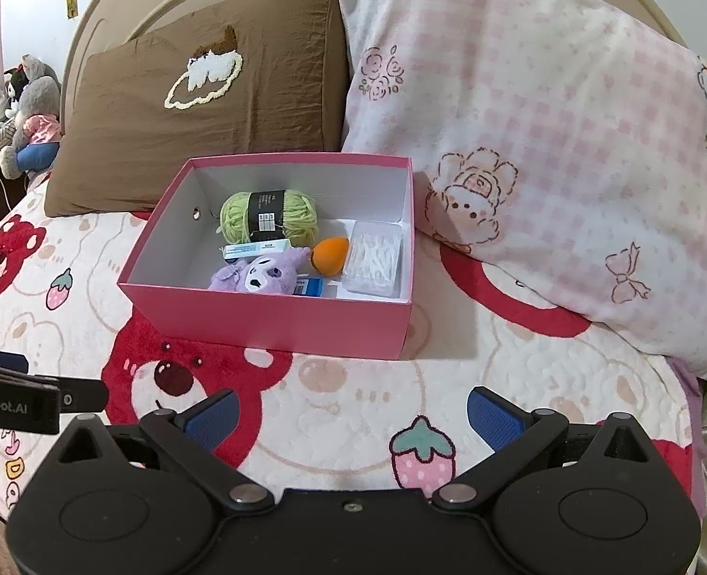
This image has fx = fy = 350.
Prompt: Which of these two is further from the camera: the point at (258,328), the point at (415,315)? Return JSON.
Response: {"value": "point at (415,315)"}

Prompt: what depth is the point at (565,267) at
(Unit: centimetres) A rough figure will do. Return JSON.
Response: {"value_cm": 36}

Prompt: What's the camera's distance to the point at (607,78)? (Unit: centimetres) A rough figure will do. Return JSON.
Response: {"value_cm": 24}

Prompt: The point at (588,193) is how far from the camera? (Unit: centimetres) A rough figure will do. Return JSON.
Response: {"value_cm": 32}

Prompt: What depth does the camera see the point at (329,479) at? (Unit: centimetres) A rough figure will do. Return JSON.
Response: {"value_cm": 28}

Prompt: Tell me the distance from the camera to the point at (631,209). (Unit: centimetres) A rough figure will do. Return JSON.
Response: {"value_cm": 29}

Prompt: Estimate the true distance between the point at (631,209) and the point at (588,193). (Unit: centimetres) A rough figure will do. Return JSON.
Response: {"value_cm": 6}

